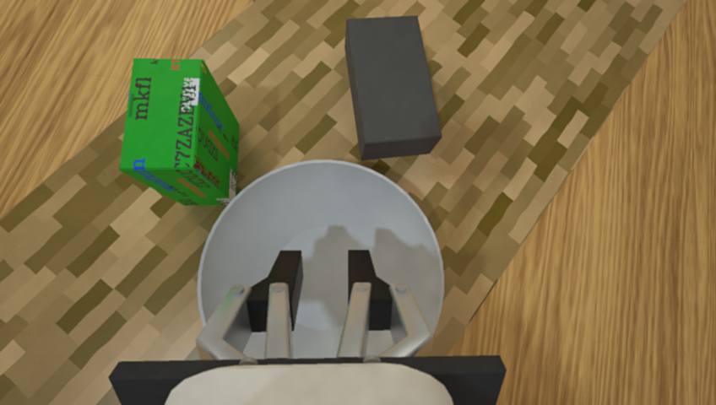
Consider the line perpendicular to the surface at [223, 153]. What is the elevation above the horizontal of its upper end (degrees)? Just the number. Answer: 0
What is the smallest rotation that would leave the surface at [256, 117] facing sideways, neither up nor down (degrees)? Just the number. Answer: 90
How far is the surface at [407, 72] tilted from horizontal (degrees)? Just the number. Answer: 0
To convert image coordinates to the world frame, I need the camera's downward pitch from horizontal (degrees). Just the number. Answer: 76
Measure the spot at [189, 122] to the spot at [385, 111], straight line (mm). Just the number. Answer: 112
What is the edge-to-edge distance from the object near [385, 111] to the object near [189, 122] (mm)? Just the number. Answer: 80
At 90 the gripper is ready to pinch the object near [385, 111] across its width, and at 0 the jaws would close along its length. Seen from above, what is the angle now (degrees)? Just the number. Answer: 83
